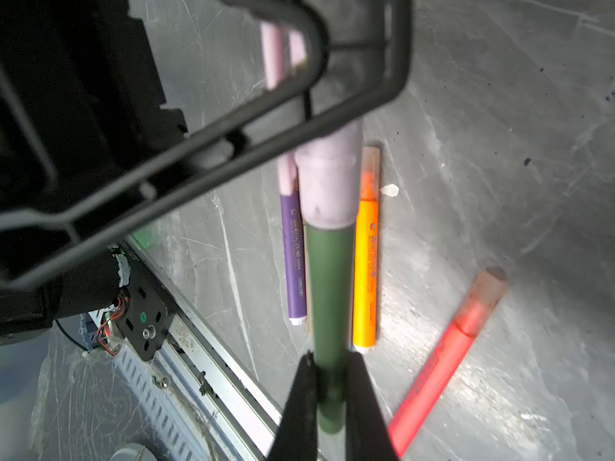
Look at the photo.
Question: Is the red pen on the left or right of the gripper as seen in the photo?
Answer: right

Question: Is the gripper going to be short of the red pen even after moving 0.05 metres in the direction it points?
Answer: yes

